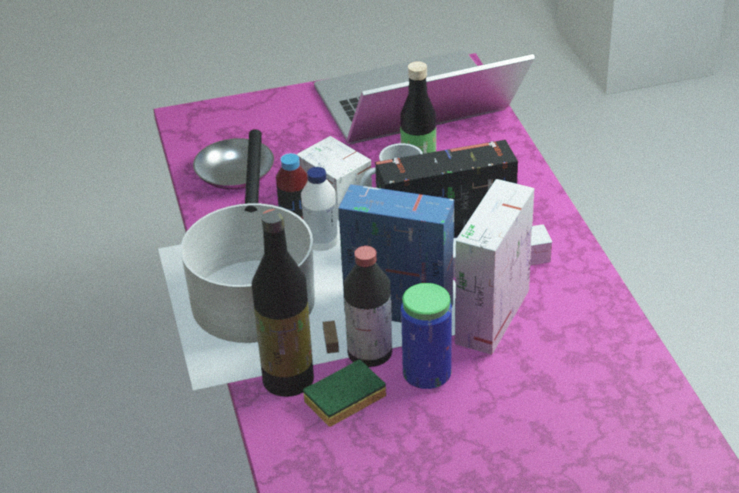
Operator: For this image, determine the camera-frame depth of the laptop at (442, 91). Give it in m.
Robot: 2.40 m.
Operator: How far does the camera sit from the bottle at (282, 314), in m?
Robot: 1.91 m.
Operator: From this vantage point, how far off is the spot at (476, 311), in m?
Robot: 2.02 m.
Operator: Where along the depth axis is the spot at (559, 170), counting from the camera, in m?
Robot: 3.63 m.
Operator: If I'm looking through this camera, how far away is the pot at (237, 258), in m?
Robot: 2.24 m.
